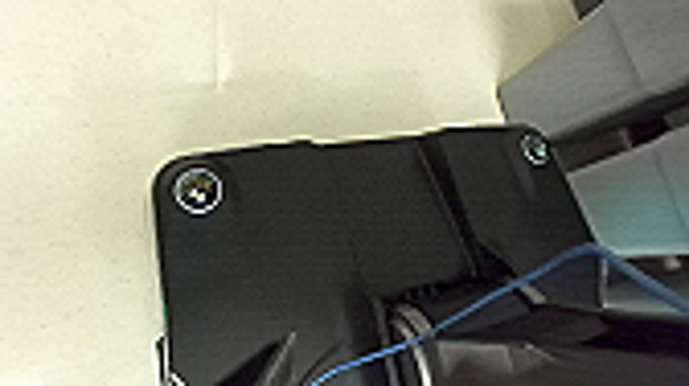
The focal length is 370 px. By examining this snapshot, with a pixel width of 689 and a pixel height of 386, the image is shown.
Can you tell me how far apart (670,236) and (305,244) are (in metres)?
0.671

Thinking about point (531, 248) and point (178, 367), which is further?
point (531, 248)

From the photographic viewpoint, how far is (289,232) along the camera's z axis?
46.7 centimetres

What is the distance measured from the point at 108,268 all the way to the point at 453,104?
85.9cm

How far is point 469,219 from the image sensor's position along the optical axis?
1.787ft

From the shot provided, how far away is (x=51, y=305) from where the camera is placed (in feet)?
2.020

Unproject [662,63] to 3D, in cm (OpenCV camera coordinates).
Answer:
(62.4, -25.5, 72.9)

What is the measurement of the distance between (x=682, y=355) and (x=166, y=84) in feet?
2.765

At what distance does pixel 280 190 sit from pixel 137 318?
388 millimetres

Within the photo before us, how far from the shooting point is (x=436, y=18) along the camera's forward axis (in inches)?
40.78

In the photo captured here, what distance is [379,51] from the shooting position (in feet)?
3.119

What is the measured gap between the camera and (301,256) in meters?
0.460

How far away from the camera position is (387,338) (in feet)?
1.310

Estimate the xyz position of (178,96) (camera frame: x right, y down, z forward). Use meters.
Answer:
(-0.340, -0.198, 0.762)

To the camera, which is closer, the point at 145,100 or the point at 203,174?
the point at 203,174

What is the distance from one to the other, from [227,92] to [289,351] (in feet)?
2.464

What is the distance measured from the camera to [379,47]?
95.4 centimetres

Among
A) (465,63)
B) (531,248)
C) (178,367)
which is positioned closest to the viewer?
(178,367)

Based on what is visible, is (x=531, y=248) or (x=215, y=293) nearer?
(x=215, y=293)

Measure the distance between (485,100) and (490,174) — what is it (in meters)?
0.517

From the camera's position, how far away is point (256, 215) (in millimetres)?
464

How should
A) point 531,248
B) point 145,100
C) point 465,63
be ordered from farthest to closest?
point 465,63 > point 145,100 > point 531,248

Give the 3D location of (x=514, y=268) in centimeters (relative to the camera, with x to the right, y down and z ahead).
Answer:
(24.6, 10.9, 53.6)
